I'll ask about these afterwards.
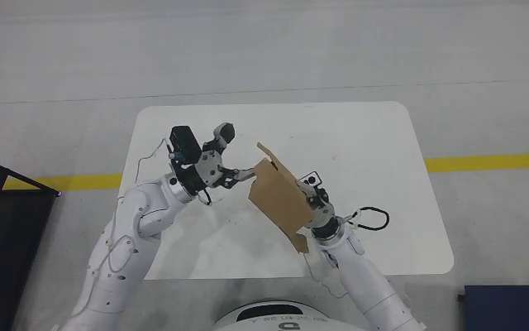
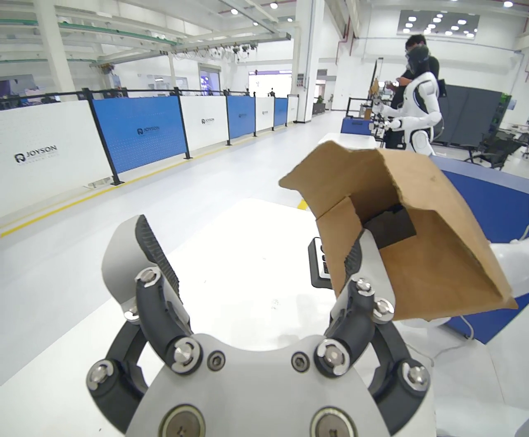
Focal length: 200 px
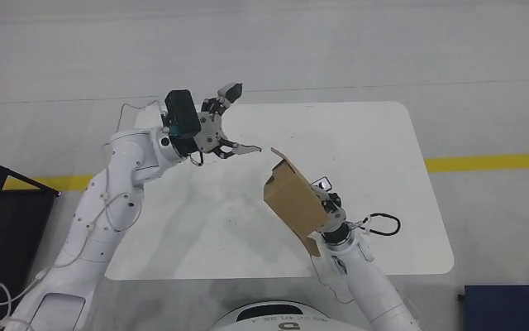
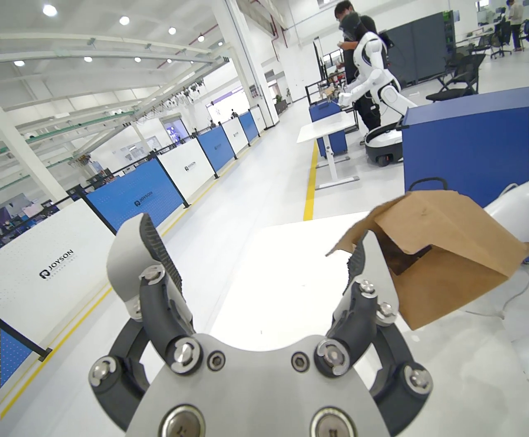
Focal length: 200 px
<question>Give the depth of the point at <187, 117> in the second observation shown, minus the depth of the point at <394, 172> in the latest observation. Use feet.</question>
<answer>4.6 feet</answer>
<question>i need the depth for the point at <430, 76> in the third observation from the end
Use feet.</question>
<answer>roughly 5.2 feet</answer>
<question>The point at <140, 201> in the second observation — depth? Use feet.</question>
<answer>roughly 7.5 feet</answer>
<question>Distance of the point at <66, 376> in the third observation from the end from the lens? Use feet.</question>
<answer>roughly 0.9 feet</answer>
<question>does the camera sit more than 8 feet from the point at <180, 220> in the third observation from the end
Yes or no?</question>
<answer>no</answer>
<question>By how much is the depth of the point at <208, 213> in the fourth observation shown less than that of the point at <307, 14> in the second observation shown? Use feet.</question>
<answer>6.8 feet</answer>
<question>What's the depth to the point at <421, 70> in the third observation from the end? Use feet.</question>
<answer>roughly 5.3 feet</answer>
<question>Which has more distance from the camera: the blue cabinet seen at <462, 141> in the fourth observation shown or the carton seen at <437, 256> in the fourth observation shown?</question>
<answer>the blue cabinet</answer>
